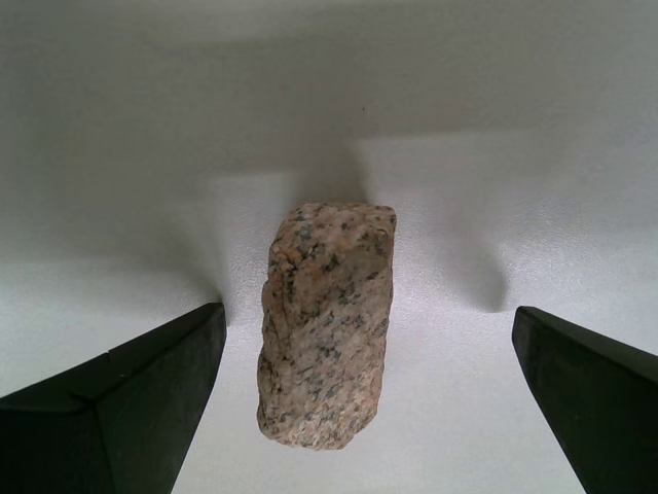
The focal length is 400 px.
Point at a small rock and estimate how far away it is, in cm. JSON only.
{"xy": [327, 290], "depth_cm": 7.7}
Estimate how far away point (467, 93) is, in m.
0.100
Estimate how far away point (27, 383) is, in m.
0.127
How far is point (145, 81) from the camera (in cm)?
9.5
